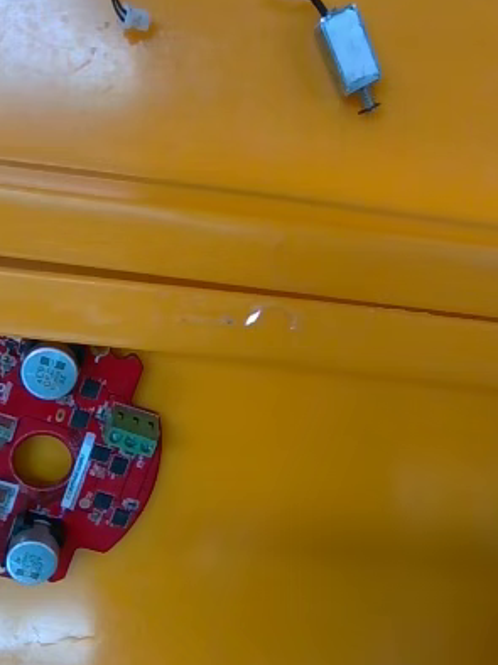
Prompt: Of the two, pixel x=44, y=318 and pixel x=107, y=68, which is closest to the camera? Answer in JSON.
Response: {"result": "pixel x=44, y=318"}

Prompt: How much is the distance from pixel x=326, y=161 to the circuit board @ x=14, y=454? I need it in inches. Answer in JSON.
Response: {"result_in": 5.2}

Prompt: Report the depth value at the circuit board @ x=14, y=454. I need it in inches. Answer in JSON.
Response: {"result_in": 8.1}

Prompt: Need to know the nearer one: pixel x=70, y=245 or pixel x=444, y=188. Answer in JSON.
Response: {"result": "pixel x=70, y=245"}

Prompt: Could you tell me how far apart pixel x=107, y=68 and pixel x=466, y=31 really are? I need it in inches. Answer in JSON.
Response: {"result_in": 4.1}

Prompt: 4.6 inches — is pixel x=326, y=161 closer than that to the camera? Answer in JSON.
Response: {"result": false}

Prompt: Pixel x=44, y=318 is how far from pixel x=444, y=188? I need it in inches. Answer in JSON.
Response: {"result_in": 5.0}

